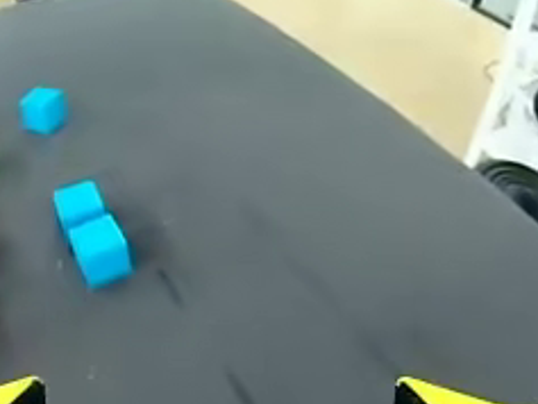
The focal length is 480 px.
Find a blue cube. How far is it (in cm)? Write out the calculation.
Location: (98, 243)
Edges: (89, 223), (113, 279)
Size in pixels = √((113 − 89)² + (279 − 223)²) = 61 px
True size ≈ 3.9 cm
Distance from the camera = focal length × true size / size in pixels = 480 × 3.9 / 61 = 30.7 cm
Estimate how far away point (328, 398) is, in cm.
25.5
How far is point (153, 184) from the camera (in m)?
0.374
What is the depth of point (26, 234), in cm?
32.9
